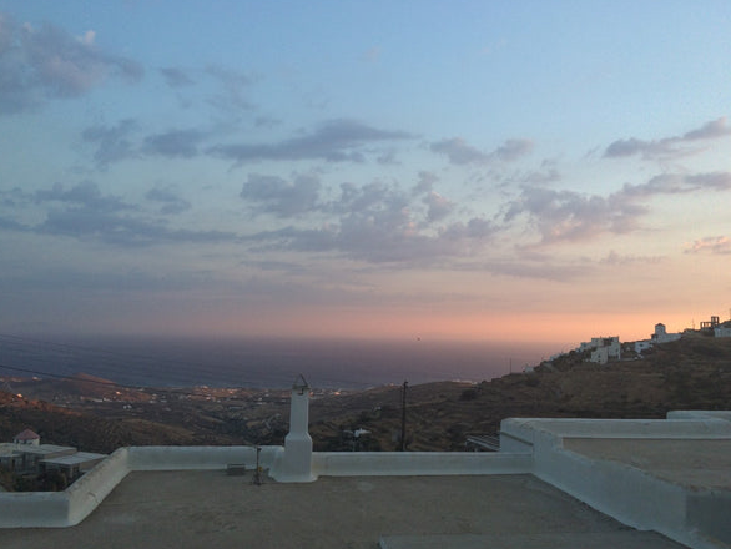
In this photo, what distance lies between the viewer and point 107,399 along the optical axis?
69040 mm

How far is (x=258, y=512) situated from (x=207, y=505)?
0.62 meters

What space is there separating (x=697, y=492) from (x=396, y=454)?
12.7 ft

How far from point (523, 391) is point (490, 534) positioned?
31.7 meters

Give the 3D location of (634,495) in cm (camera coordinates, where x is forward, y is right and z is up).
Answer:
(556, 272, -225)

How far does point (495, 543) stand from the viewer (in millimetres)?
4509

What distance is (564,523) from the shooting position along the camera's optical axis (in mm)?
5773

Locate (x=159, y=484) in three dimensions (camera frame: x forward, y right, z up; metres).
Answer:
(6.83, -2.56, -2.61)

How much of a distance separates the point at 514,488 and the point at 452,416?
22977 millimetres

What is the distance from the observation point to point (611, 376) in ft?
112

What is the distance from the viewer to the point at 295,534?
204 inches

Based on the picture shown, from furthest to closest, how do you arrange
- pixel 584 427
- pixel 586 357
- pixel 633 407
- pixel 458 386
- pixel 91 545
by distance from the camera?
pixel 458 386 → pixel 586 357 → pixel 633 407 → pixel 584 427 → pixel 91 545

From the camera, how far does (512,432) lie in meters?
9.08

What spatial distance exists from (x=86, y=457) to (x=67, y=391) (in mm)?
63844

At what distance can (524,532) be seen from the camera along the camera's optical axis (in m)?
5.46

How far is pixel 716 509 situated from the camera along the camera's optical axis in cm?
477

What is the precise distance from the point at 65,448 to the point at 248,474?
60.0ft

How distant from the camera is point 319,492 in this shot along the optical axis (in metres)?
6.63

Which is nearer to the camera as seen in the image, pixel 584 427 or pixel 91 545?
pixel 91 545

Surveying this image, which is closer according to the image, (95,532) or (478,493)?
(95,532)

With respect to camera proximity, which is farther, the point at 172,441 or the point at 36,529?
the point at 172,441

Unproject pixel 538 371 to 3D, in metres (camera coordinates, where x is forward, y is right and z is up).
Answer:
(42.39, 13.35, -7.49)

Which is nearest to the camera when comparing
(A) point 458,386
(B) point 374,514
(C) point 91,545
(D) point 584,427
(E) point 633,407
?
(C) point 91,545
